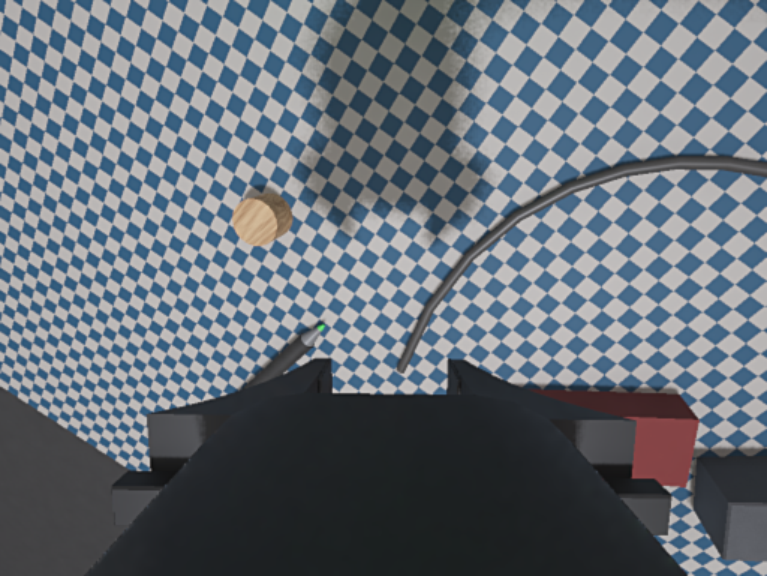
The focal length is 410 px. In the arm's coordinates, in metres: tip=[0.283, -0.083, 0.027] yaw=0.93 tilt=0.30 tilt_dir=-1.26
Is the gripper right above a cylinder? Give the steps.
Cylinder: pixel (262, 219)
Where the gripper would land: (424, 271)
Error right in the image ≈ -0.094 m
Error up in the image ≈ 0.034 m
Image right, in the arm's axes = (cos(yaw), sin(yaw)) = (cos(0.93), sin(0.93)) = (0.598, 0.802)
Image up, in the arm's axes = (-sin(yaw), cos(yaw)) = (-0.802, 0.598)
Move = error right · image right + error up · image up = -0.094 · (0.598, 0.802) + 0.034 · (-0.802, 0.598) = (-0.083, -0.055) m
Goal = tip + move = (0.283, -0.083) + (-0.083, -0.055) = (0.200, -0.138) m
Distance to move = √((-0.083)² + (-0.055)²) = 0.100 m
Lined up (within 0.02 m)? 0.100 ≥ 0.02, so no
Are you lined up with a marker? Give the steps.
Marker: pixel (286, 357)
Where the gripper would land: (424, 271)
Error right in the image ≈ -0.092 m
Error up in the image ≈ -0.066 m
Image right, in the arm's axes = (cos(yaw), sin(yaw)) = (cos(0.93), sin(0.93)) = (0.598, 0.802)
Image up, in the arm's axes = (-sin(yaw), cos(yaw)) = (-0.802, 0.598)
Move = error right · image right + error up · image up = -0.092 · (0.598, 0.802) + (-0.066) · (-0.802, 0.598) = (-0.002, -0.113) m
Goal = tip + move = (0.283, -0.083) + (-0.002, -0.113) = (0.281, -0.196) m
Distance to move = √((-0.002)² + (-0.113)²) = 0.113 m
Lined up (within 0.02 m)? 0.113 ≥ 0.02, so no
